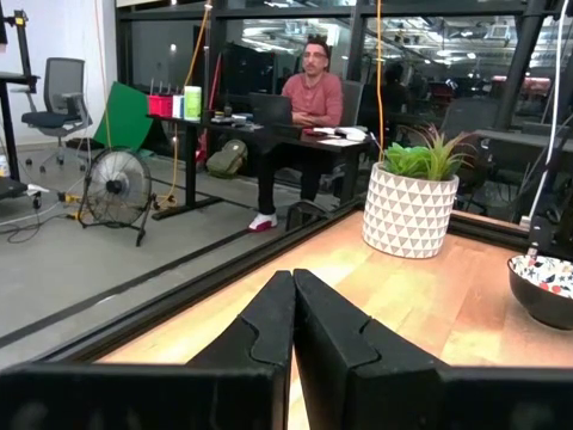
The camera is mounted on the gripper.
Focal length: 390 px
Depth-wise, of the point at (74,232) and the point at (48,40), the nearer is the point at (74,232).
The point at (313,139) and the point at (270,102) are 1.7 feet apart.
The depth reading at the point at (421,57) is 10.6 feet.
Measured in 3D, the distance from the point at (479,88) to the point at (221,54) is 7.3 feet.
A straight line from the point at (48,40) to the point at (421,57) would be 11.3 feet long.
